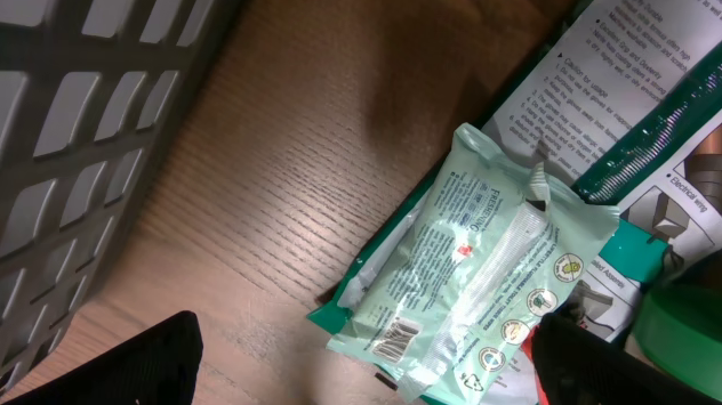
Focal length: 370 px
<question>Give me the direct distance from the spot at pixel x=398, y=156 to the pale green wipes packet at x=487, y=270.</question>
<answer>7.1 centimetres</answer>
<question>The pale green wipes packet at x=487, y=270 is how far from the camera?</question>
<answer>16.5 centimetres</answer>
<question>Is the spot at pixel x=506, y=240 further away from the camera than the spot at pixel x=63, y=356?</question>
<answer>no</answer>
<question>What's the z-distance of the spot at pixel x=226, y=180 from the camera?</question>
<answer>20.8 centimetres</answer>
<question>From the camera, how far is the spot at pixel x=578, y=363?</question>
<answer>7.6 centimetres</answer>
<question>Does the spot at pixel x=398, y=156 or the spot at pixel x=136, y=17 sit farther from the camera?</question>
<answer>the spot at pixel x=398, y=156</answer>
